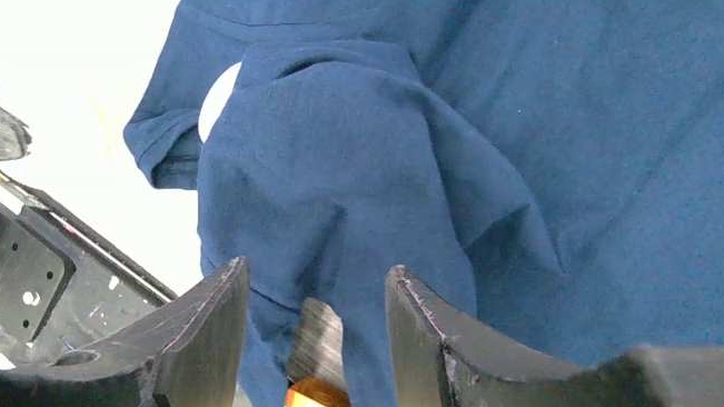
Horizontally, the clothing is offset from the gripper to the right.
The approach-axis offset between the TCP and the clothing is 12.0cm.
